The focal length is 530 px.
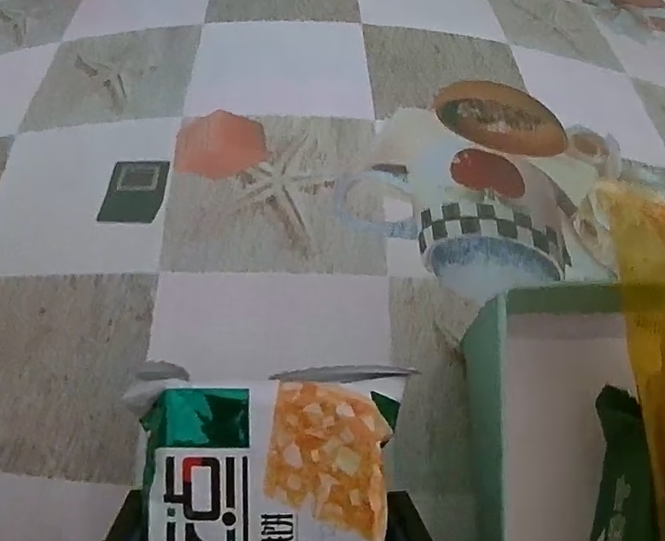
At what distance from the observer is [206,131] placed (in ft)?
0.560

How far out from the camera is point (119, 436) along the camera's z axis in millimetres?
121

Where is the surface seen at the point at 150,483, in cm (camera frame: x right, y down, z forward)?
(-3.4, 3.9, 8.8)

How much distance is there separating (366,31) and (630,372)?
0.528ft

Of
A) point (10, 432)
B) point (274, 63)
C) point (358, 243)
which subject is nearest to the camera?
point (10, 432)

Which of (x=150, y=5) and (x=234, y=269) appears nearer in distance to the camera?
(x=234, y=269)

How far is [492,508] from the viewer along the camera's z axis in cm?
10.1

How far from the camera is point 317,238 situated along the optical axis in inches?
6.01

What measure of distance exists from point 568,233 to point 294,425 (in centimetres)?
11.6

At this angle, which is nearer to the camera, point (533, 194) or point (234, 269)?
point (234, 269)

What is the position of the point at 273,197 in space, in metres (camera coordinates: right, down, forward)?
(-0.017, -0.022, 0.158)

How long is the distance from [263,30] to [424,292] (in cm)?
13.0

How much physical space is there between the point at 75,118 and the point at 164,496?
0.146 metres

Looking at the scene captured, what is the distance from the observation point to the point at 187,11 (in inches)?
8.17

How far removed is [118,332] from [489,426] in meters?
0.099

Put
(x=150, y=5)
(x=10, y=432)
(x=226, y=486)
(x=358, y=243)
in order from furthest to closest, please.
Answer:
(x=150, y=5)
(x=358, y=243)
(x=10, y=432)
(x=226, y=486)

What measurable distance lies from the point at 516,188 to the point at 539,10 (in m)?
0.132

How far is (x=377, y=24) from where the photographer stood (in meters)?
0.208

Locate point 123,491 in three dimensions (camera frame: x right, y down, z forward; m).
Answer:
(-0.052, 0.054, 0.114)

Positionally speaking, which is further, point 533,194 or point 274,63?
point 274,63

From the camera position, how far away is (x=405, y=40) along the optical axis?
0.203 metres

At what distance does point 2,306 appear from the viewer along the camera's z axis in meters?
0.136

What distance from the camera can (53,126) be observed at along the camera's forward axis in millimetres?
171
